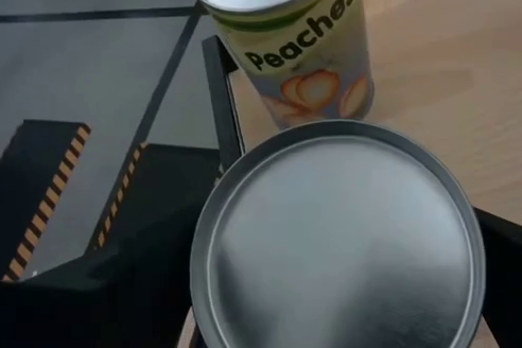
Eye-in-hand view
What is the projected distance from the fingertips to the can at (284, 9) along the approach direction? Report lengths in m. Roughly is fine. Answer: roughly 0.03 m
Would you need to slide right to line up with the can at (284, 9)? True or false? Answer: false
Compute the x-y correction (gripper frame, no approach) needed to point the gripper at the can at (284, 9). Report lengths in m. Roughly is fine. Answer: left: 0.02 m, then up: 0.06 m
